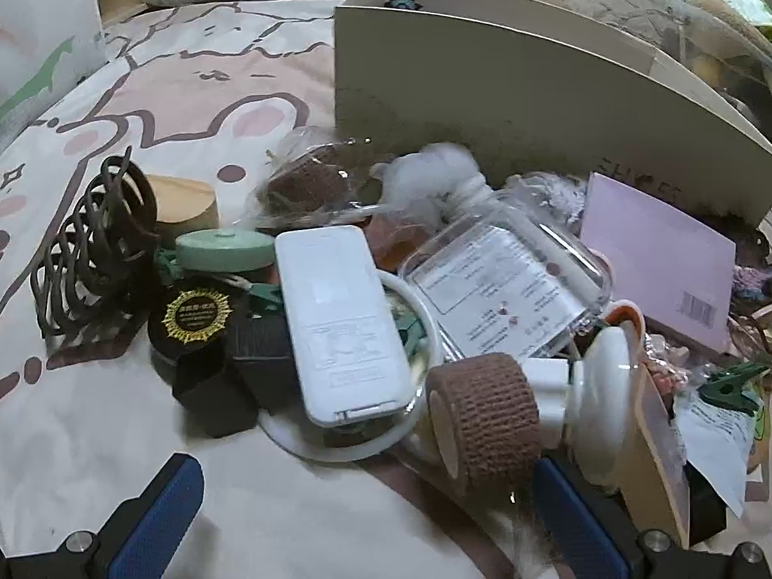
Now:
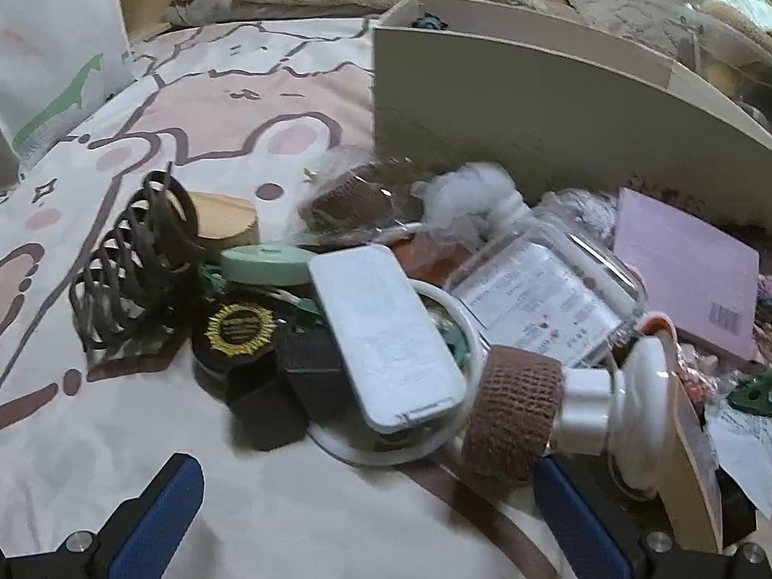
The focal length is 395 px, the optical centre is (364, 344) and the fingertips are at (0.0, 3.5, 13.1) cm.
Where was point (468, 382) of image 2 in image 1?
[422, 372]
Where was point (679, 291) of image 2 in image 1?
[649, 280]
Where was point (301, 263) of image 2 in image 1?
[256, 248]
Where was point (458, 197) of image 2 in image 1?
[418, 179]
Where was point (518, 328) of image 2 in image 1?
[476, 314]
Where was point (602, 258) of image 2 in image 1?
[567, 243]
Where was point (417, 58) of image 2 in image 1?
[383, 37]
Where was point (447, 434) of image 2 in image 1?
[402, 430]
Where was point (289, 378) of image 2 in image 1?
[238, 366]
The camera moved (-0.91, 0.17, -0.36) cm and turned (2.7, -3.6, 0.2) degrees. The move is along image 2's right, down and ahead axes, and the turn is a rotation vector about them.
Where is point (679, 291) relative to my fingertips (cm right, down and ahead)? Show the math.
In image 1: (649, 280)
Lens distortion: too large to triangulate
Estimated depth ≈ 14.6 cm
Right of the camera ≈ 15.4 cm
Down from the camera ≈ -2.6 cm
Offset = (right, down, depth) - fingertips = (15.4, -2.6, 14.6) - (0.0, 3.5, 13.1) = (15.4, -6.1, 1.5) cm
Between the fingers? no
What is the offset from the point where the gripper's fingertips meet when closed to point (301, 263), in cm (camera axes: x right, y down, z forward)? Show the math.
In image 1: (256, 248)
Lens distortion: too large to triangulate
Estimated depth ≈ 17.1 cm
Right of the camera = (x - centre x) * depth / focal length = (301 - 364) * 17.1 / 395 = -2.7 cm
Down from the camera = (y - centre y) * depth / focal length = (263 - 344) * 17.1 / 395 = -3.5 cm
Offset = (right, down, depth) - fingertips = (-2.7, -3.5, 17.1) - (0.0, 3.5, 13.1) = (-2.7, -7.0, 4.0) cm
Between the fingers? no
